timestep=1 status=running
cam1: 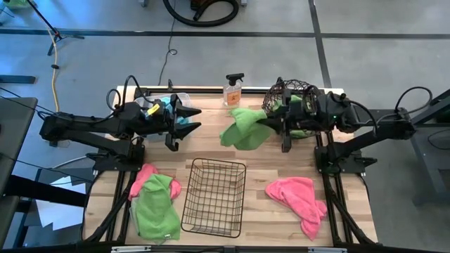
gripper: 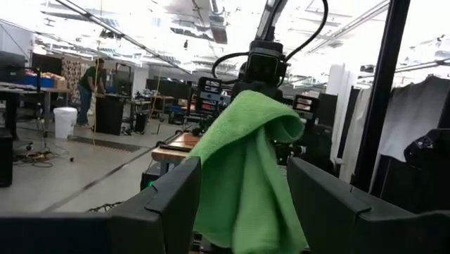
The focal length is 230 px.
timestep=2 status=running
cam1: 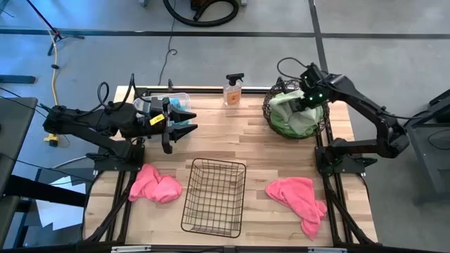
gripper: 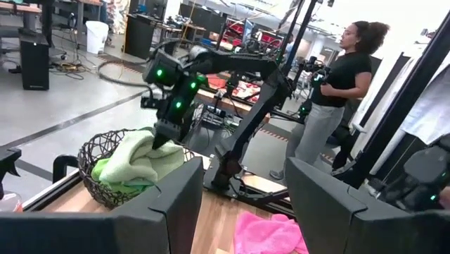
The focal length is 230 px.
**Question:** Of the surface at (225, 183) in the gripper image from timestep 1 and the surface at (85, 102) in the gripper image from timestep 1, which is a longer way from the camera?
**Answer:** the surface at (85, 102) in the gripper image from timestep 1

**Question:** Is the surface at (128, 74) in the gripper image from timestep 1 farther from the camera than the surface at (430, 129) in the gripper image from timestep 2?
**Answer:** yes

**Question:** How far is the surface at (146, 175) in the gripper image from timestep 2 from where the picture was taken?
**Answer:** ~0.55 metres

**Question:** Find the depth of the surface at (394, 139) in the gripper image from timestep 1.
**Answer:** ~2.79 metres

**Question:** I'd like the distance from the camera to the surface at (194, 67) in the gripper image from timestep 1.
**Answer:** ~5.63 metres

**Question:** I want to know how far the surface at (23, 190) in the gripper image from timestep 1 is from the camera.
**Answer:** ~2.58 metres

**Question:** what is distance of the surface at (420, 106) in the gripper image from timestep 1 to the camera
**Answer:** ~2.39 metres

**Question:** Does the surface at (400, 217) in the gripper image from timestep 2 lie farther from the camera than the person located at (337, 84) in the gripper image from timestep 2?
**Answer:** no

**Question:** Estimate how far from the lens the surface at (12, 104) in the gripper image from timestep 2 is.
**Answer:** ~2.40 metres

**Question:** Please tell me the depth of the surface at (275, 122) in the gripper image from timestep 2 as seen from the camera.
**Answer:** ~3.91 metres

